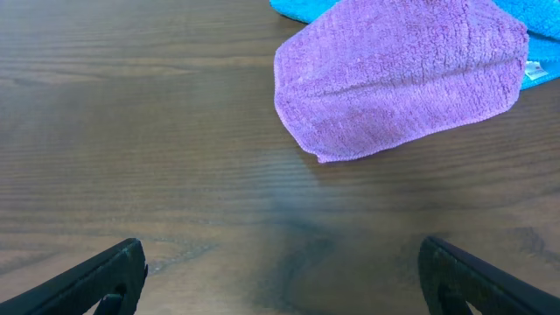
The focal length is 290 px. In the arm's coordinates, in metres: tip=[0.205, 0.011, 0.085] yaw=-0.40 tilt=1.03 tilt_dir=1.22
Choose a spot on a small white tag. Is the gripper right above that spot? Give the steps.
Small white tag: pixel (535, 71)
Going straight down, the gripper lands at: (289, 301)
Error right in the picture ~ 0.222 m
Error up in the picture ~ 0.181 m
Picture right, in the arm's axes = (cos(yaw), sin(yaw)) = (cos(-0.40), sin(-0.40)) = (0.921, -0.389)
Picture up, in the arm's axes = (-sin(yaw), cos(yaw)) = (0.389, 0.921)
Move = error right * picture right + error up * picture up = 0.222 * (0.921, -0.389) + 0.181 * (0.389, 0.921) = (0.275, 0.080) m
New position = tip + move = (0.205, 0.011) + (0.275, 0.080) = (0.480, 0.091) m
Distance to move = sqrt(0.275**2 + 0.080**2) = 0.286 m
Lined up (within 0.02 m)? 0.286 >= 0.02, so no
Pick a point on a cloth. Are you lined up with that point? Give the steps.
Cloth: pixel (399, 71)
Going straight down, the gripper lands at: (289, 301)
Error right in the picture ~ 0.087 m
Error up in the picture ~ 0.149 m
Picture right, in the arm's axes = (cos(yaw), sin(yaw)) = (cos(-0.40), sin(-0.40)) = (0.921, -0.389)
Picture up, in the arm's axes = (-sin(yaw), cos(yaw)) = (0.389, 0.921)
Move = error right * picture right + error up * picture up = 0.087 * (0.921, -0.389) + 0.149 * (0.389, 0.921) = (0.138, 0.103) m
New position = tip + move = (0.205, 0.011) + (0.138, 0.103) = (0.343, 0.114) m
Distance to move = sqrt(0.138**2 + 0.103**2) = 0.172 m
Lined up (within 0.02 m)? 0.172 >= 0.02, so no
